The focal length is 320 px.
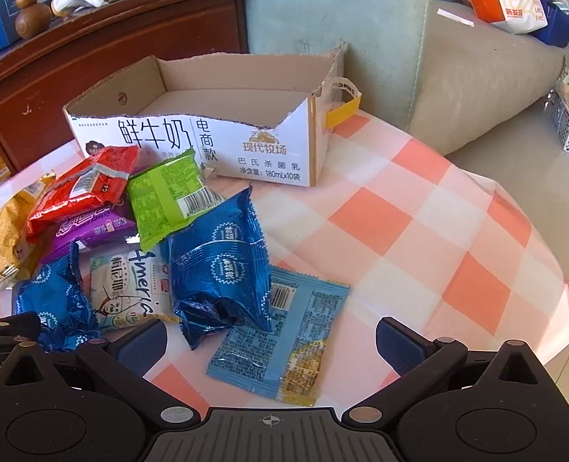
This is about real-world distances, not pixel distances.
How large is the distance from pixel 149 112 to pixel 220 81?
0.363 ft

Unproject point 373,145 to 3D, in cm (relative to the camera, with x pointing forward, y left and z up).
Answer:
(33.0, -9.7, 9.3)

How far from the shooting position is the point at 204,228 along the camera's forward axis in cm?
19.0

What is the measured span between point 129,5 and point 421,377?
486mm

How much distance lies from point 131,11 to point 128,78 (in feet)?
0.325

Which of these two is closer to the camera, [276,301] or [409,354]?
[409,354]

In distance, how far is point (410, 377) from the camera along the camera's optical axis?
0.068 metres

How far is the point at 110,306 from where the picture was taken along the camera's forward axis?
20.1 centimetres

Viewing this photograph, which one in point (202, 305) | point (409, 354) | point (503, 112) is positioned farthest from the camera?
point (503, 112)

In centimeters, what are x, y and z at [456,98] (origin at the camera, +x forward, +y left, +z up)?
(44.5, -28.6, 22.2)

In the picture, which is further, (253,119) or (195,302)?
(253,119)

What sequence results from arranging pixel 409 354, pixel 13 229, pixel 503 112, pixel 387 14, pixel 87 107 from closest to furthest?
pixel 409 354 < pixel 13 229 < pixel 387 14 < pixel 87 107 < pixel 503 112

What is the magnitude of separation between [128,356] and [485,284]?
0.826ft

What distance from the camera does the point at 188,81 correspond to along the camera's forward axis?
428 millimetres

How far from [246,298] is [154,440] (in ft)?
0.405

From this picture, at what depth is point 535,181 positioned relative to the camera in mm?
777

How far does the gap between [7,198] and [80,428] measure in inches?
17.30

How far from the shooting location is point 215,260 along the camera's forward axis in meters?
0.177

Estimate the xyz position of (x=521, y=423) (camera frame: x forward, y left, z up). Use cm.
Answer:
(4.3, -4.9, -3.8)

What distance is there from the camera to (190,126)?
257 mm

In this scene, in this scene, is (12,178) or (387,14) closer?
(387,14)

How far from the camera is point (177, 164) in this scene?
0.809ft

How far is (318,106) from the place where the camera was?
22.9 cm
